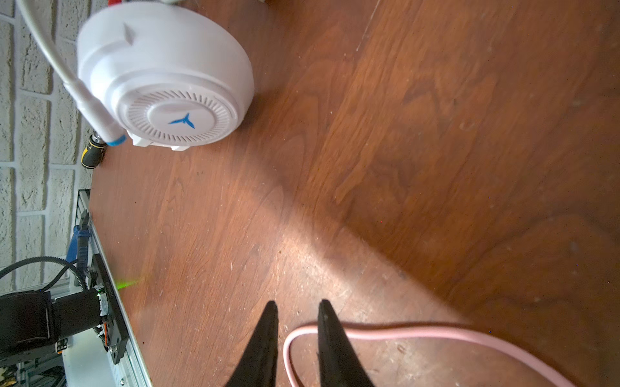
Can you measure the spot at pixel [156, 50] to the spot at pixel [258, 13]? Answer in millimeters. Approx. 105 mm
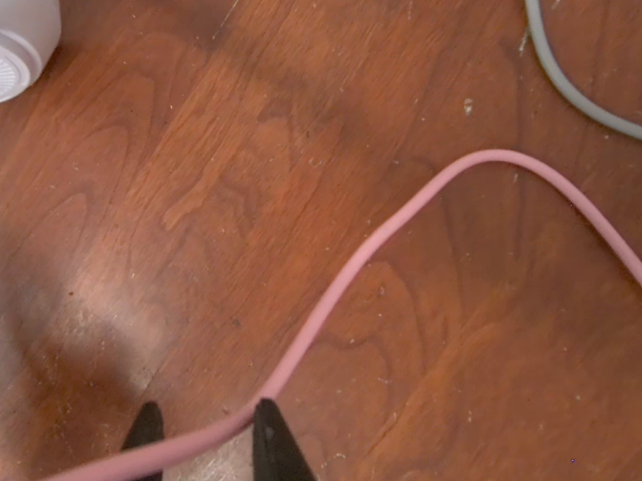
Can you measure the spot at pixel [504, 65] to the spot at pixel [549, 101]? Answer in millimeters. Approx. 20 mm
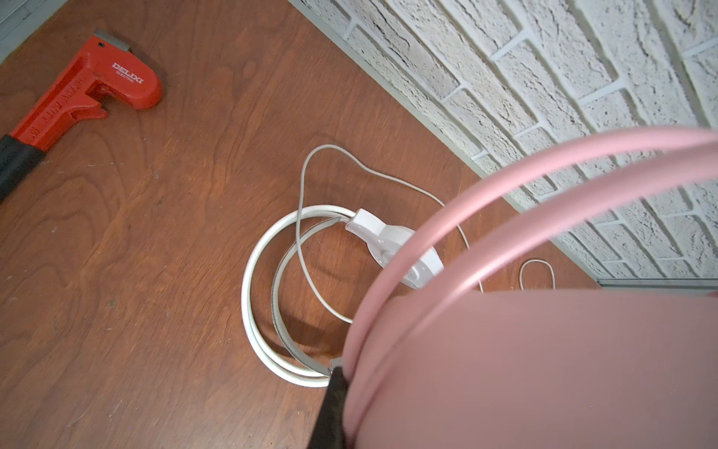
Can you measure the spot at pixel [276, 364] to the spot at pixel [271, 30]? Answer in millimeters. Approx. 376 mm
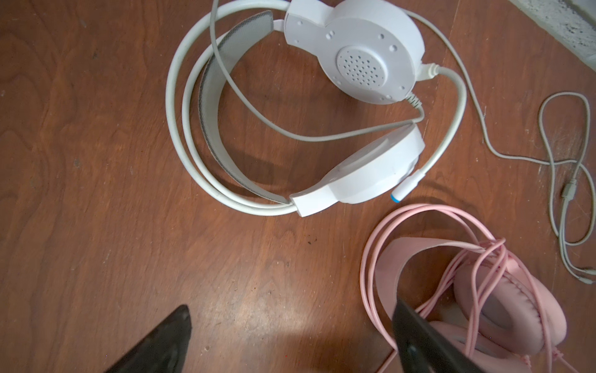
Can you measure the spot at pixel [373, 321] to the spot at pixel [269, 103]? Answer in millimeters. Approx. 279 mm
